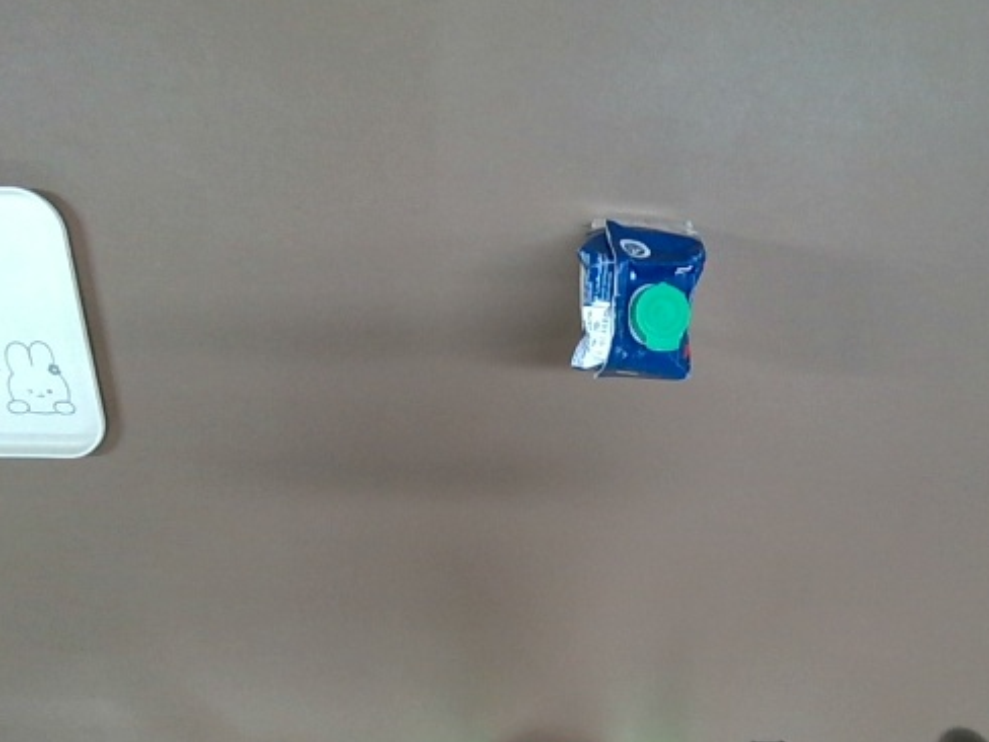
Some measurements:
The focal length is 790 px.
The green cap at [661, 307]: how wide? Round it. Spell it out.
three centimetres
